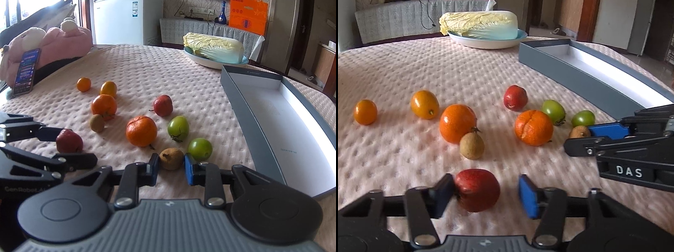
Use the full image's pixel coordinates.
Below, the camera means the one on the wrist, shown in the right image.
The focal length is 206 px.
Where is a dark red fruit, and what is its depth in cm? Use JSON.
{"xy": [478, 189], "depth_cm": 13.7}
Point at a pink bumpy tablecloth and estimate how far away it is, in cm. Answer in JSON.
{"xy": [404, 68], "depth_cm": 35.5}
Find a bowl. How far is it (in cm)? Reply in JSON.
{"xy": [487, 44], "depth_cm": 43.2}
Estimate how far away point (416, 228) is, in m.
0.07
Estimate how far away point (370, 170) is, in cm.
17.4
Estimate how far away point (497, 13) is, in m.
0.45
